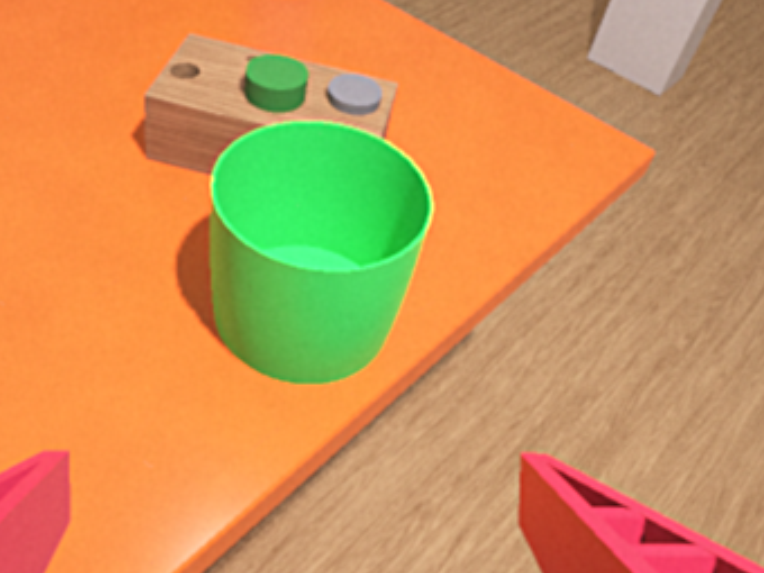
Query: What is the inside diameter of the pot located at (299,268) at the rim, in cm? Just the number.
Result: 12.5
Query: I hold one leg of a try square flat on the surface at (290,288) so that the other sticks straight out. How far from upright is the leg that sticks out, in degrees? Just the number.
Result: 90
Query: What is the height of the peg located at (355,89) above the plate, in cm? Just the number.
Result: 0.9
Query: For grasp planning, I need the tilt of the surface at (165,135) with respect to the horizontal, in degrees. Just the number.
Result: 90
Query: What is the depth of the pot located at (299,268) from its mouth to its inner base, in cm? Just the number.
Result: 10.8
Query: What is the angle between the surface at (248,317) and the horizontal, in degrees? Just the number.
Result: 88
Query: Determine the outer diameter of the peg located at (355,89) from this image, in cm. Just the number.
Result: 4.2
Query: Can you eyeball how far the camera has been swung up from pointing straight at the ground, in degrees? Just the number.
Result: 43
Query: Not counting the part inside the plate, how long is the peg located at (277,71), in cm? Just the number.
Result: 2.1
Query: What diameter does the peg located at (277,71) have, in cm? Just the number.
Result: 4.7
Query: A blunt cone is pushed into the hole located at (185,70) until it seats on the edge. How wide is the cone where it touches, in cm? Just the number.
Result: 2.3
